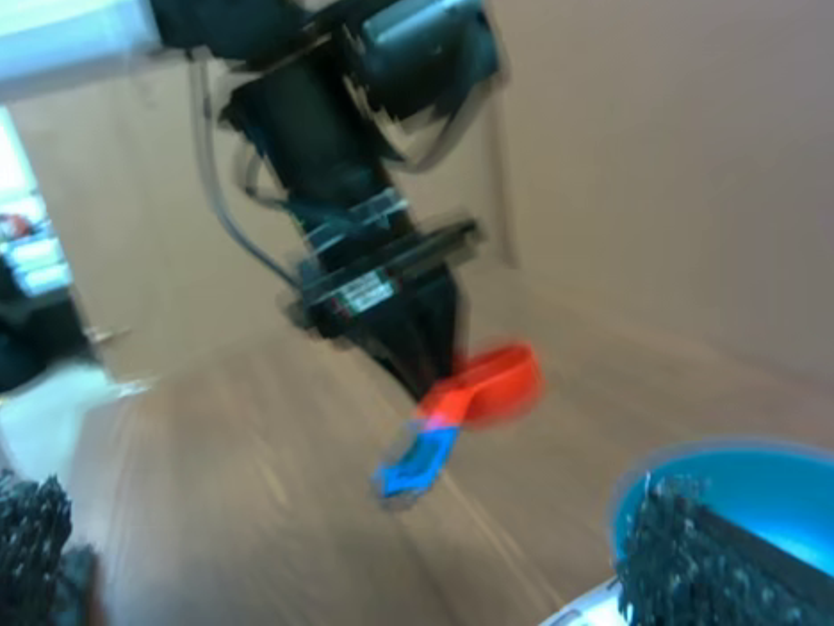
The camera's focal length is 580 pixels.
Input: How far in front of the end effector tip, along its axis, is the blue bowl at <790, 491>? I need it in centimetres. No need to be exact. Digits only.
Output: 22
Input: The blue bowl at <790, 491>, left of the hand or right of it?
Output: right
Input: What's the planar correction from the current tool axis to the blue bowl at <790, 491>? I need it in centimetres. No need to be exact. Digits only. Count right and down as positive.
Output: (28, 20)
